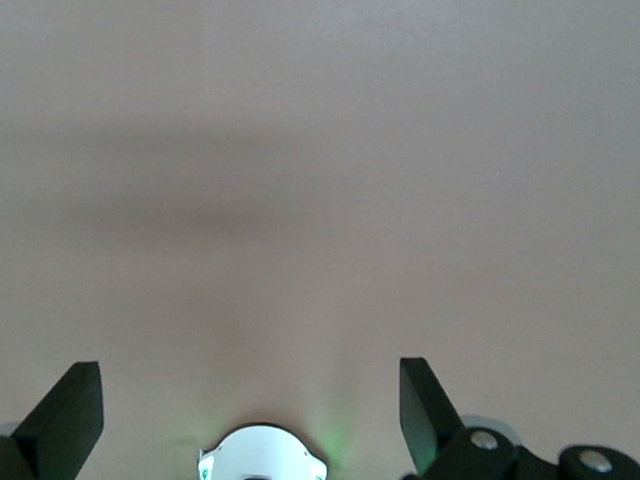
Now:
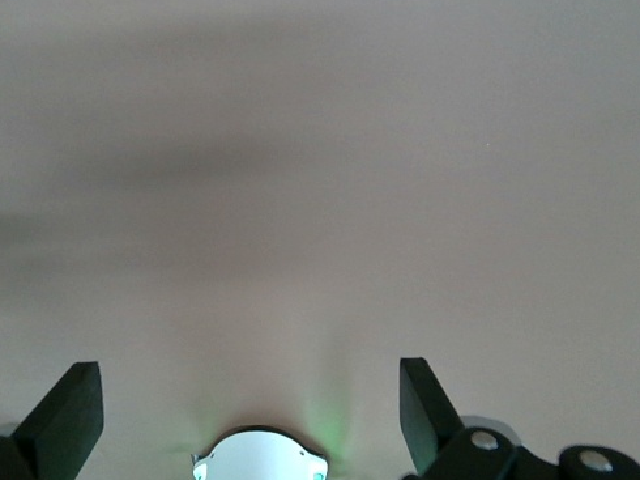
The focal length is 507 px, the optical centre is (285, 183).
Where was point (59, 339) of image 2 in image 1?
[93, 317]
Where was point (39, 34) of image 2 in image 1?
[139, 40]
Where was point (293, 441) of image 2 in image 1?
[297, 439]
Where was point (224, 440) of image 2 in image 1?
[231, 434]
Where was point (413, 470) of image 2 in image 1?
on the gripper
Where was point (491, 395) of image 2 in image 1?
[481, 409]
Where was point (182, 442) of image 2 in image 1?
[189, 435]
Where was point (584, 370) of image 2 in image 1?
[564, 390]
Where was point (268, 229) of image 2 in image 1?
[301, 227]
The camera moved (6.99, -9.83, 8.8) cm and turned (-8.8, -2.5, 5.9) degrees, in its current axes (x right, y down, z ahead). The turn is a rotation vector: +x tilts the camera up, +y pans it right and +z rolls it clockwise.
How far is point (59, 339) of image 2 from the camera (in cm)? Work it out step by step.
Match in image 1: (93, 317)
Lens distortion: small
Without the rotation = (93, 317) rotated by (8.8, 2.5, -5.9) degrees = (133, 252)
Disparity in y = 252 − 339 = -87 px
Pixels from centre = 252 − 183 = 69 px
Depth = (focal length × move down − pixels from centre × move ahead) / disparity = (507 × (-9.83) − 69 × 8.8) / (-87) = (-4983.81 − 607.2) / (-87) = -5591.01 / (-87) = 64.3 cm
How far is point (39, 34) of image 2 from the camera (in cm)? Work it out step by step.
Match in image 1: (139, 40)
Lens distortion: small
Without the rotation = (139, 40) rotated by (8.8, 2.5, -5.9) degrees = (137, -30)
Disparity in x = 137 − 39 = 98 px
Pixels from centre = 137 − 285 = -148 px
Depth = (focal length × move right − pixels from centre × move ahead) / disparity = (507 × 6.99 − (-148) × 8.8) / 98 = (3543.93 − (-1302.4)) / 98 = 4846.33 / 98 = 49.5 cm
